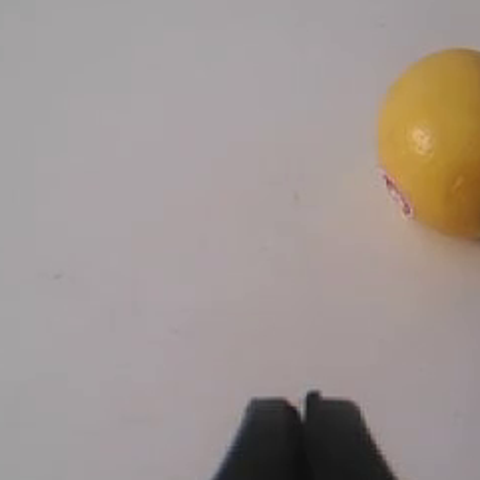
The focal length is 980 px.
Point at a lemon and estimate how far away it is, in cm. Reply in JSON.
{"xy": [469, 144], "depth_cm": 28.7}
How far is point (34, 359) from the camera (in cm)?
29.6
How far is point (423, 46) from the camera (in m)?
0.408
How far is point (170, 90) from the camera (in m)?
0.399
